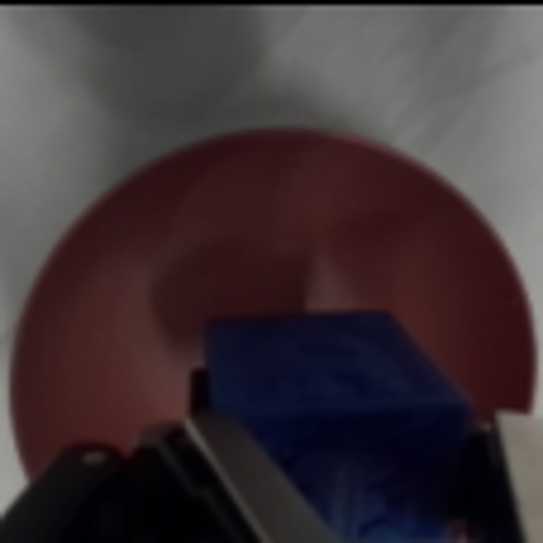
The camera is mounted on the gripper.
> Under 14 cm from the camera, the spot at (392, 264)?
No.
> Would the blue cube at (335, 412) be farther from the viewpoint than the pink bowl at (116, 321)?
No.
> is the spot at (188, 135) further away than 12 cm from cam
Yes.
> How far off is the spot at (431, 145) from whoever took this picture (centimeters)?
24.6 cm.
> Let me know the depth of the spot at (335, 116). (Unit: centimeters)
23.7 cm.
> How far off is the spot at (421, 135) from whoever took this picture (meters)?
0.244 m.
